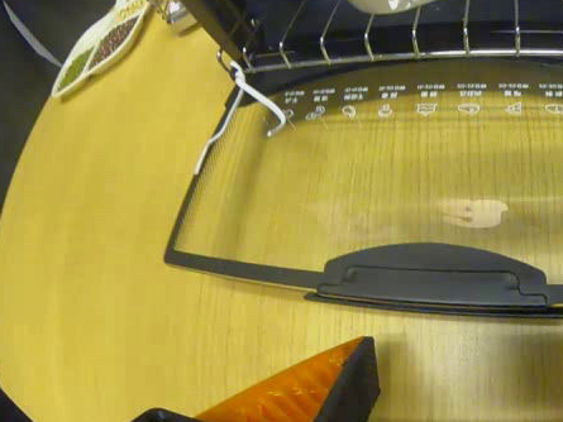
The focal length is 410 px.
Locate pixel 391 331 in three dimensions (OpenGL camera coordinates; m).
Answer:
(0.042, -0.059, -0.162)

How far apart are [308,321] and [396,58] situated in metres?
0.158

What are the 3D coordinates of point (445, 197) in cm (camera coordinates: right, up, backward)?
(7.2, 0.7, -16.8)

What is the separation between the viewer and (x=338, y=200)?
195 millimetres

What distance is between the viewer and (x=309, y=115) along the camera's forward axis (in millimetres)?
232

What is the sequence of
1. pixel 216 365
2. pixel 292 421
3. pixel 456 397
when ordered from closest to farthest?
pixel 292 421 < pixel 456 397 < pixel 216 365

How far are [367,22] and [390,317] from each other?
0.173 metres

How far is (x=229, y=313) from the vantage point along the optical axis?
20.3 cm

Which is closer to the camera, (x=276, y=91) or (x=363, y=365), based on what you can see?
(x=363, y=365)

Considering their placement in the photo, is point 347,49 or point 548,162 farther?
point 347,49

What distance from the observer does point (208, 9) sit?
0.651 ft

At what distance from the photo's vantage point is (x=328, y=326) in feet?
0.575

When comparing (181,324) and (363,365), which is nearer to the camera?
(363,365)

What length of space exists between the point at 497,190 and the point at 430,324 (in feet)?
0.240

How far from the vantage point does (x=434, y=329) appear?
0.503ft

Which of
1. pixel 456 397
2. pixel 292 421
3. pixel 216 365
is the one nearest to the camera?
pixel 292 421

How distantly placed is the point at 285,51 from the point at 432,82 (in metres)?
0.089

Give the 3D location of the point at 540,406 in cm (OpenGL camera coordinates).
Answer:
(8.8, -9.3, -11.9)

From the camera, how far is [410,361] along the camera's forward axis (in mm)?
152

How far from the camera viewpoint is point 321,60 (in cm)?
21.8

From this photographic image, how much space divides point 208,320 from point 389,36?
195 millimetres

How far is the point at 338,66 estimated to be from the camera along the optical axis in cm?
22.2

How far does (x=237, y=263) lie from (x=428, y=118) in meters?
0.128
